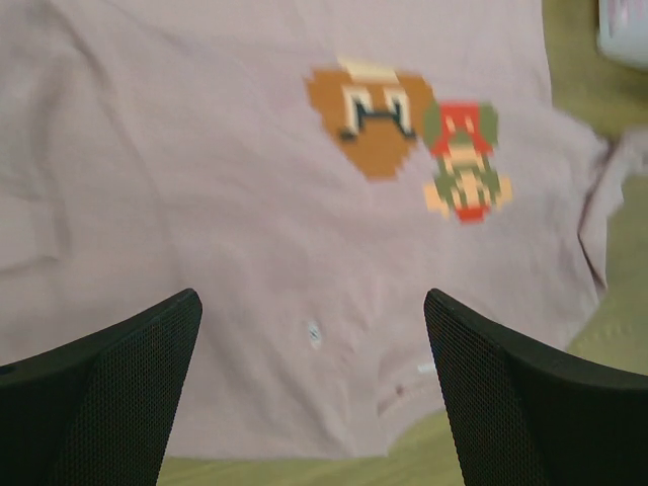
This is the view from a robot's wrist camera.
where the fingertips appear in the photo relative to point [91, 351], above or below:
Above.
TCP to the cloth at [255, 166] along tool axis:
12.8 centimeters.
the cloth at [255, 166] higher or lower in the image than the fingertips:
Higher.
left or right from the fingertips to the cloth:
Left.
